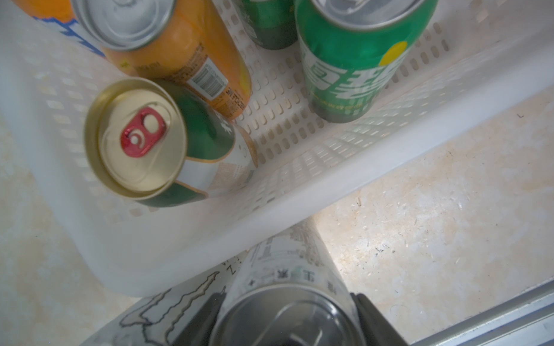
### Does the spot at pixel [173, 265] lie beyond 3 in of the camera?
yes

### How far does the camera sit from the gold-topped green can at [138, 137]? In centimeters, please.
9.6 cm

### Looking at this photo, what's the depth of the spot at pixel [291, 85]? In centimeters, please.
19.9 cm

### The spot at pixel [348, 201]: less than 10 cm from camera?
no

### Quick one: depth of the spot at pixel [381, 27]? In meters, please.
0.080 m

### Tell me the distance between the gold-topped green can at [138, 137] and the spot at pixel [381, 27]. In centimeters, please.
11.4 cm

